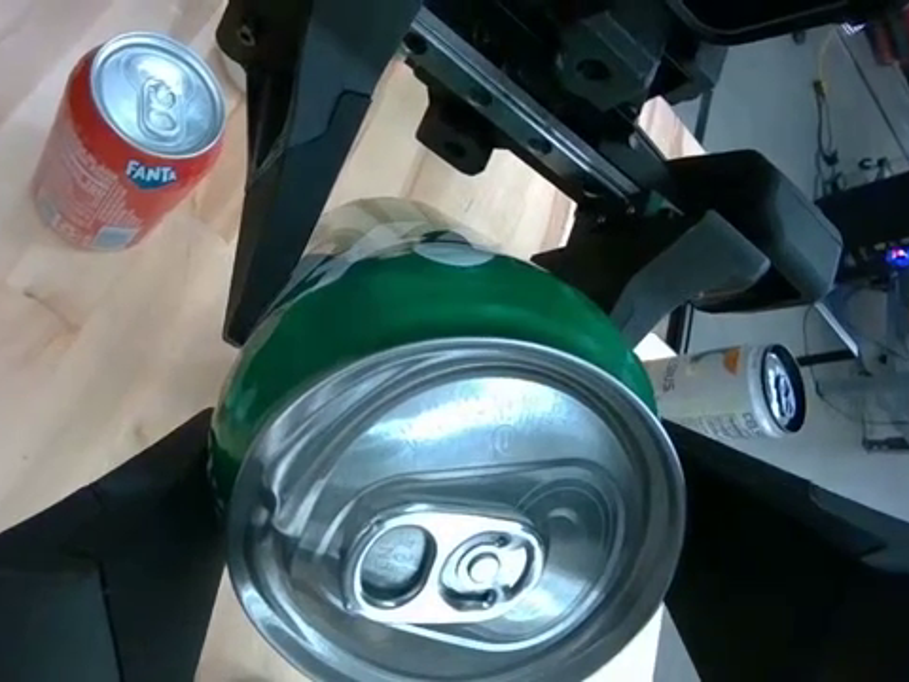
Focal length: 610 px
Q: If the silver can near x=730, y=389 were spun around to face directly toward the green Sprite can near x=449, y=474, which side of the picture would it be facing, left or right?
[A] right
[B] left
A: [B] left
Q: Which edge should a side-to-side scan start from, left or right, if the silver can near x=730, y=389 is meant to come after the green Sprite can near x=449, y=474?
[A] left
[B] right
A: [A] left
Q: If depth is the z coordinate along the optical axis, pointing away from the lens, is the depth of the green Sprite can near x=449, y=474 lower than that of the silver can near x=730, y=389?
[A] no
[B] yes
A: [B] yes
